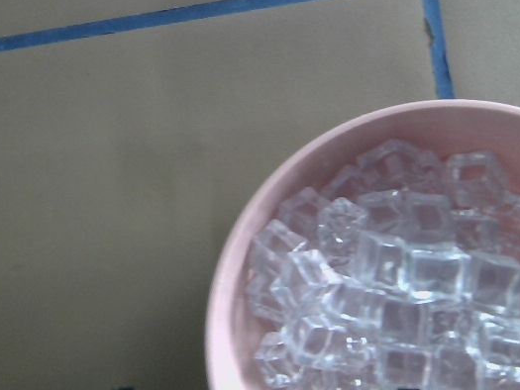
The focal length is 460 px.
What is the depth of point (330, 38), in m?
0.30
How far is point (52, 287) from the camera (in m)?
0.31
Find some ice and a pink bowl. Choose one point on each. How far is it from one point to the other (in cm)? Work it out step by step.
Ice: pixel (475, 181), depth ≈ 23.8 cm
Pink bowl: pixel (445, 127), depth ≈ 21.9 cm
Offset across the image ≈ 3.7 cm
Depth offset = 23.8 − 21.9 = 1.9 cm
Distance = √(offset across the image² + depth offset²) = √(3.7² + 1.9²) = 4.2 cm
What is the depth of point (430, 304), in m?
0.22
